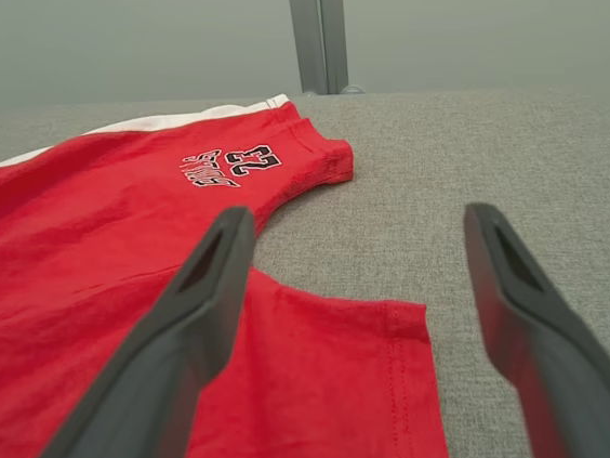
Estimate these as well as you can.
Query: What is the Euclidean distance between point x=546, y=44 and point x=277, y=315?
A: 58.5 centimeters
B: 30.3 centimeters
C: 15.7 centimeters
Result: A
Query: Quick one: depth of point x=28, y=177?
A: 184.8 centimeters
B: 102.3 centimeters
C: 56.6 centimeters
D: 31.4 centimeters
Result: D
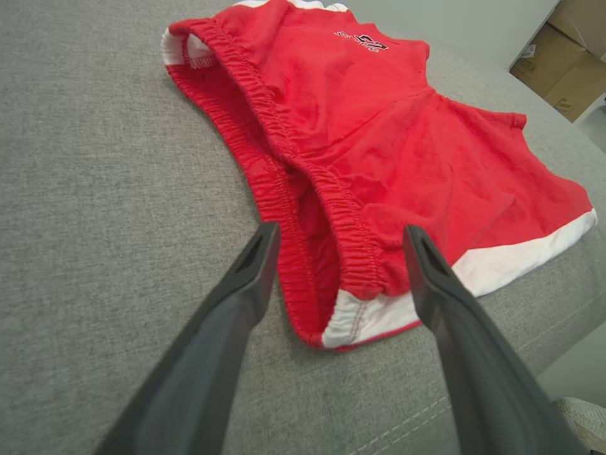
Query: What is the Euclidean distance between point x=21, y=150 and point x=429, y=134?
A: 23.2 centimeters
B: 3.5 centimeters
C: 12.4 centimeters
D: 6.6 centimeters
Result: A
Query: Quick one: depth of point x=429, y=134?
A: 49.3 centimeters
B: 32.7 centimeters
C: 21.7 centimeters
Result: C
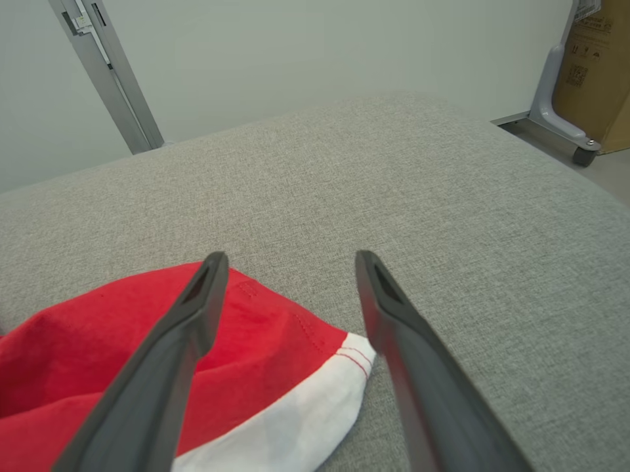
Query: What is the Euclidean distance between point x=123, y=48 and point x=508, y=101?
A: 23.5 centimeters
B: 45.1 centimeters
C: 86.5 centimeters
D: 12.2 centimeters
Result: C
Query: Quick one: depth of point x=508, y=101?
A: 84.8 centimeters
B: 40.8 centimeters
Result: A
